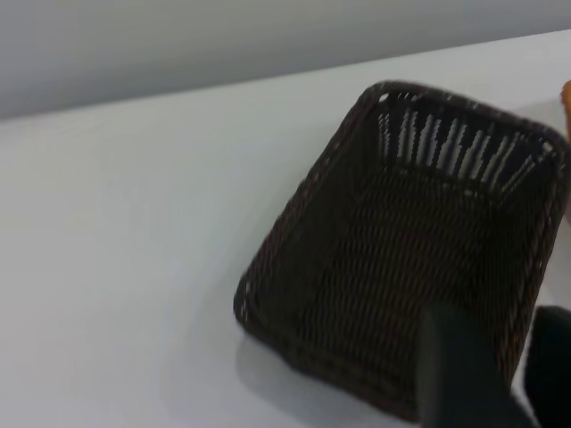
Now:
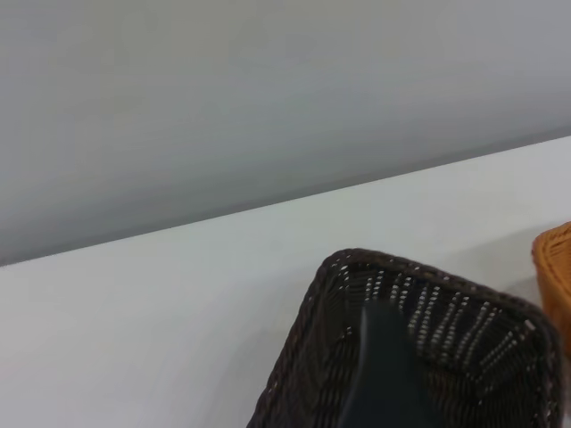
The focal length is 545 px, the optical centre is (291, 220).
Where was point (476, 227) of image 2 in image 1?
[523, 92]
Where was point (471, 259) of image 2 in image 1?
hidden
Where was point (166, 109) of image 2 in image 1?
out of view
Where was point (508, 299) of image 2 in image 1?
[529, 123]
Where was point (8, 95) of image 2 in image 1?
out of view
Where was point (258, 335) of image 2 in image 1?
[306, 167]
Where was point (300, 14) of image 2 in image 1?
out of view
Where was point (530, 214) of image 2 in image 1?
out of view
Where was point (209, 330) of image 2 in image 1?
[264, 160]
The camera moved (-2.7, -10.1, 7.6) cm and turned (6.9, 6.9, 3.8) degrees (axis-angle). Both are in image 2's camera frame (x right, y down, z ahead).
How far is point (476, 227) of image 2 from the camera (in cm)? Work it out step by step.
In image 1: (523, 92)
Lens distortion: small
With the camera's turn undone = (523, 92) rotated by (-6.9, -6.9, -3.8) degrees = (439, 152)
Disparity in y = 152 - 227 = -75 px
Pixels from centre = 152 - 220 = -68 px
Depth = (focal length * move down - pixels from centre * move ahead) / disparity = (545 * (-10.1) - (-68) * 7.6) / (-75) = (-5504.5 - (-516.8)) / (-75) = -4987.7 / (-75) = 66.5 cm
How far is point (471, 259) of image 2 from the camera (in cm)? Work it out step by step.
In image 1: hidden, so can't triangulate
Estimated depth ≈ 62.7 cm
